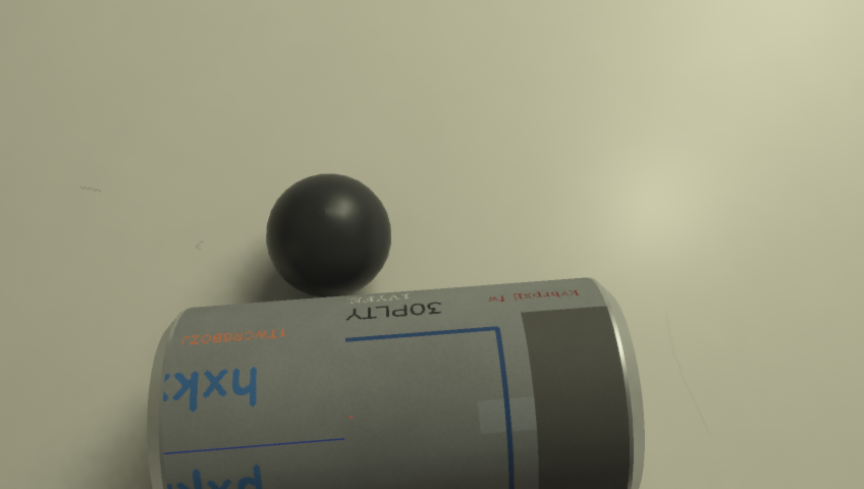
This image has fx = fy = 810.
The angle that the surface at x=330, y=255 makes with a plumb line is 53 degrees.
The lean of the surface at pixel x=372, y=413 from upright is 82 degrees.
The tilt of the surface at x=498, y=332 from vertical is 65 degrees.
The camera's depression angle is 70 degrees.
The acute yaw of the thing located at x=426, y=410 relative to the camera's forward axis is 84 degrees.
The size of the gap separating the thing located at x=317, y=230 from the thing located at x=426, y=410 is 7 mm.
